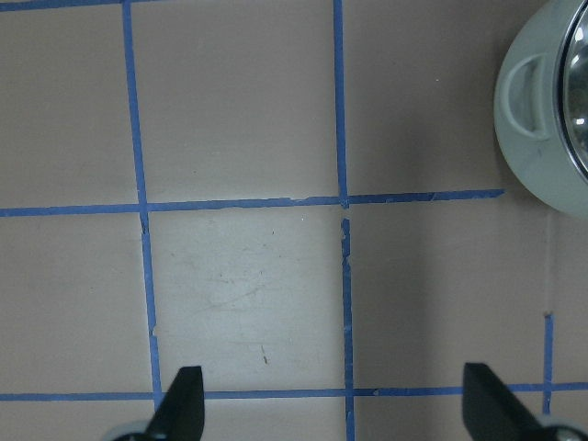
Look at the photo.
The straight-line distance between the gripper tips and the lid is 0.356 meters.
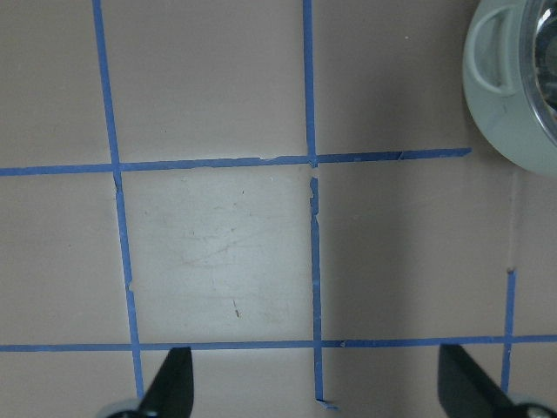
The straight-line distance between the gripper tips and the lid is 0.319 meters.
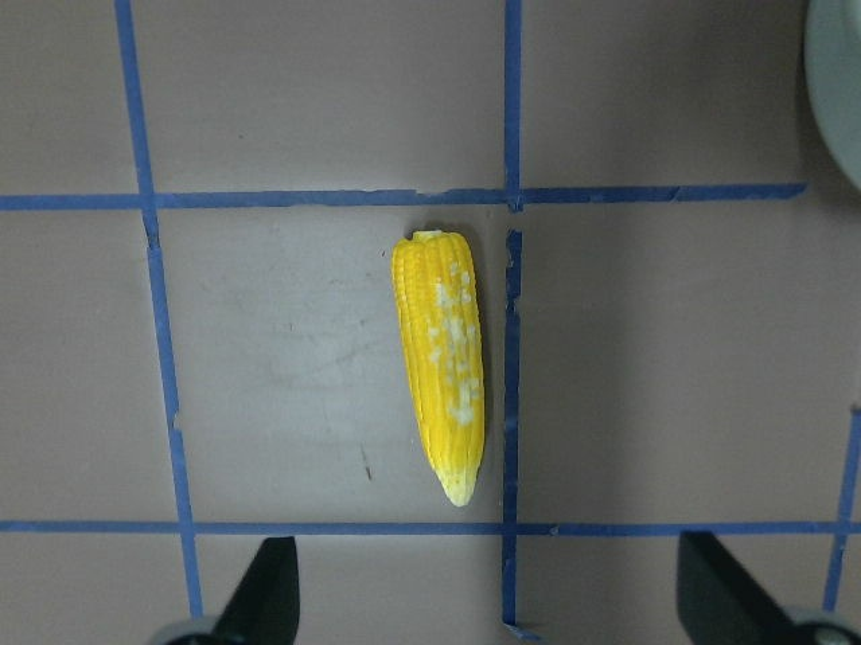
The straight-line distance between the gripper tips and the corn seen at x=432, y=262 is 0.228 meters.
